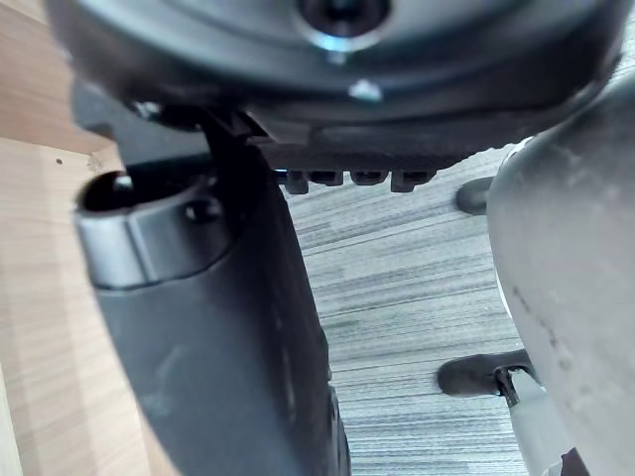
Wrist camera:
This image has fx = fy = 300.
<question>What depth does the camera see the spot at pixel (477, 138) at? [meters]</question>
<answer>0.063 meters</answer>
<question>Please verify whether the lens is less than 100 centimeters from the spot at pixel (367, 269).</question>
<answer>Yes</answer>
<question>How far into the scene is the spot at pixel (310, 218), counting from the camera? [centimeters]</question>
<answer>62.6 centimeters</answer>
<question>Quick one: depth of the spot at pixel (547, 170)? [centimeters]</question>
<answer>8.0 centimeters</answer>
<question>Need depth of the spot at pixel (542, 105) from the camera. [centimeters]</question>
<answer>5.1 centimeters</answer>
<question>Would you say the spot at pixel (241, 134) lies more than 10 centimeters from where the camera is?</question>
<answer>No</answer>
